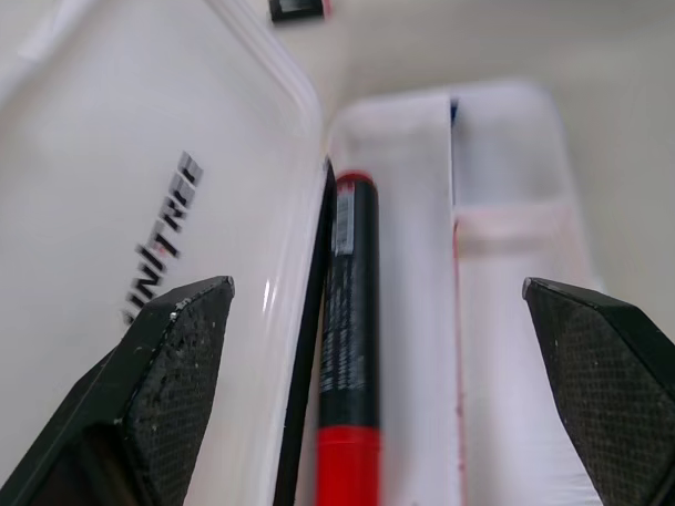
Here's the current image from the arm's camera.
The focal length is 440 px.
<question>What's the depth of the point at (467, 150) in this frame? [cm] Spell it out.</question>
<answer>eighteen centimetres</answer>
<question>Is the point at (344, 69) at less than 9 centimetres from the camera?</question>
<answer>no</answer>
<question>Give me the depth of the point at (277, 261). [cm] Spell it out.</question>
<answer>fourteen centimetres</answer>
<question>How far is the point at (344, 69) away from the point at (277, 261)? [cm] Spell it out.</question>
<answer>thirteen centimetres</answer>
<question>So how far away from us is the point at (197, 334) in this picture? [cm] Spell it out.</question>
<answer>eight centimetres</answer>
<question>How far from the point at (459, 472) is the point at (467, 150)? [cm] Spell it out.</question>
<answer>twelve centimetres</answer>
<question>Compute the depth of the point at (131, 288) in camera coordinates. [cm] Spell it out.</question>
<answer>nine centimetres</answer>
